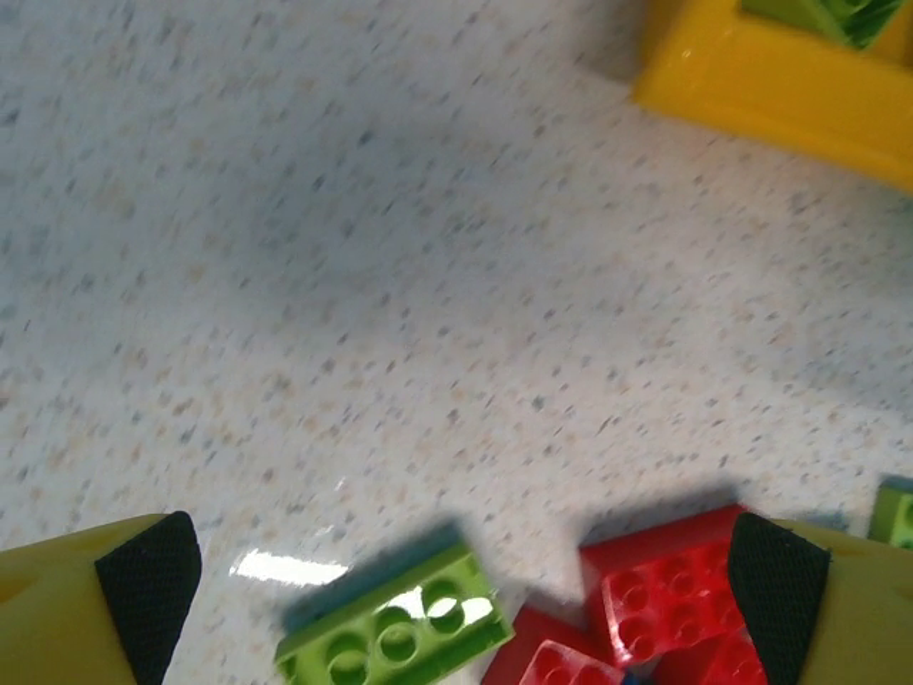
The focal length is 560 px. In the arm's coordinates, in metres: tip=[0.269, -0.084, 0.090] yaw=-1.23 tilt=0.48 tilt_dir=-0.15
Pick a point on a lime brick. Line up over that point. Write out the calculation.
Lime brick: at (393, 628)
Spot straight below the gripper: (403, 440)
Error right in the image ≈ -0.005 m
Error up in the image ≈ -0.052 m
Image right, in the arm's axes = (cos(yaw), sin(yaw)) = (cos(-1.23), sin(-1.23)) = (0.334, -0.942)
Image up, in the arm's axes = (-sin(yaw), cos(yaw)) = (0.942, 0.334)
Move = error right * image right + error up * image up = -0.005 * (0.334, -0.942) + (-0.052) * (0.942, 0.334) = (-0.051, -0.013) m
New position = tip + move = (0.269, -0.084) + (-0.051, -0.013) = (0.218, -0.097) m
Distance to move = sqrt((-0.051)^2 + (-0.013)^2) = 0.053 m
Lined up before moving (within 0.02 m)? 0.053 >= 0.02, so no
